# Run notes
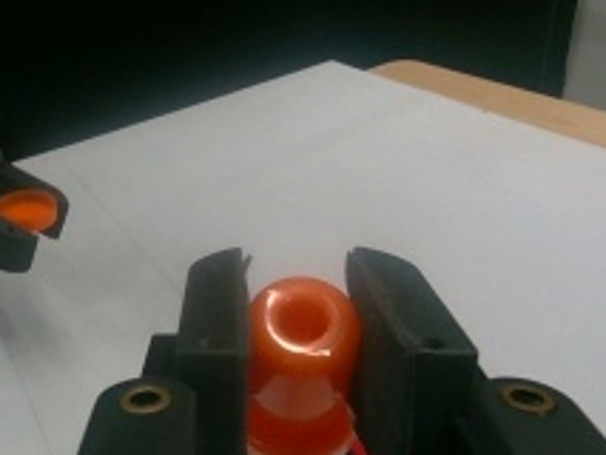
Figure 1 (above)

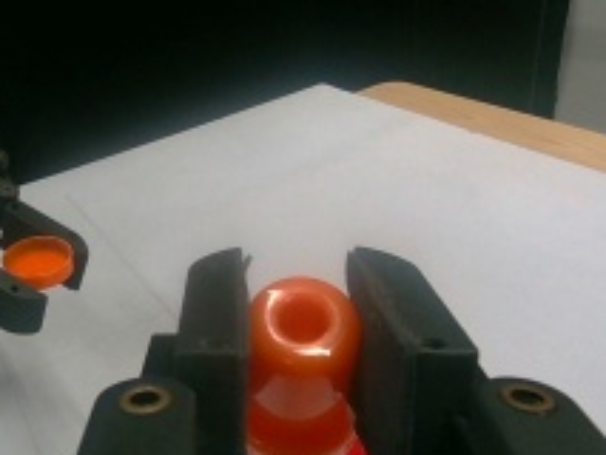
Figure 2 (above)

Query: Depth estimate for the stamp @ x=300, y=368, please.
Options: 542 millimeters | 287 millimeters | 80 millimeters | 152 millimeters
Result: 80 millimeters
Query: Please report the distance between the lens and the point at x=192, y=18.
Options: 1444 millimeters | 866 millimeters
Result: 866 millimeters
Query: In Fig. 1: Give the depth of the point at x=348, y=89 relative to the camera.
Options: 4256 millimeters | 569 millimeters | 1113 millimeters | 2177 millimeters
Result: 569 millimeters
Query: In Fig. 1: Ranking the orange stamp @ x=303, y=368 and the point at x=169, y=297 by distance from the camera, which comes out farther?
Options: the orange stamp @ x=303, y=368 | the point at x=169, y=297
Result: the point at x=169, y=297
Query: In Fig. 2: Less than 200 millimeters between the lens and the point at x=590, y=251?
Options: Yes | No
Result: No
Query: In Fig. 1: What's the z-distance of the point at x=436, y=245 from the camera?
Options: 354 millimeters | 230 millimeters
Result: 354 millimeters
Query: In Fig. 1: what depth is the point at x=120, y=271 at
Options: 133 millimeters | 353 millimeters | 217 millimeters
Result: 353 millimeters
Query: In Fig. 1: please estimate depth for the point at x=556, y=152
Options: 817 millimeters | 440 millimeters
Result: 440 millimeters
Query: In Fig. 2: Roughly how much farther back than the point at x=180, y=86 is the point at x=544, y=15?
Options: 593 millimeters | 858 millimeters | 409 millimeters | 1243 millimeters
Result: 593 millimeters
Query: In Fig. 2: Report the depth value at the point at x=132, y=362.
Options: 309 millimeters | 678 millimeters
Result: 309 millimeters
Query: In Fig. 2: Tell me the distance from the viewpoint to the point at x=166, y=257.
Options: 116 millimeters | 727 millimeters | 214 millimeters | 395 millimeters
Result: 395 millimeters
